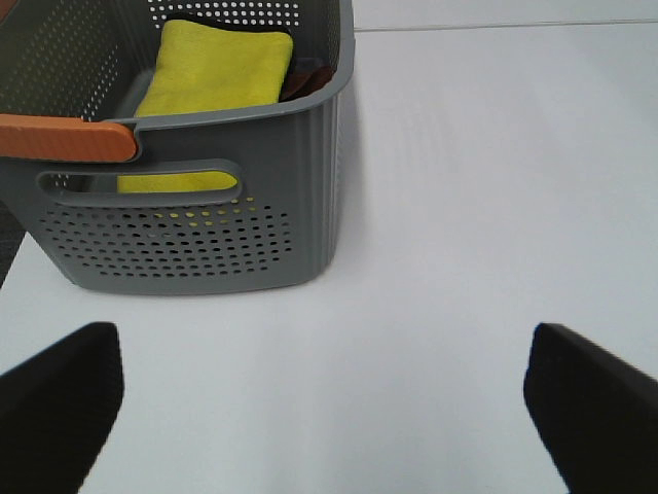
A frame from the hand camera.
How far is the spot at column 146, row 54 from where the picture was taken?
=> 22.7 inches
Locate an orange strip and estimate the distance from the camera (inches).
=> column 64, row 139, 10.3 inches
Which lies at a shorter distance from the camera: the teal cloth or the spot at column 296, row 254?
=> I can't spot any teal cloth.
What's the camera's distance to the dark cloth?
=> 21.2 inches
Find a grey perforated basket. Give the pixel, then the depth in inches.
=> column 196, row 232, 13.3 inches
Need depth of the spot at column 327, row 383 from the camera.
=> 14.3 inches
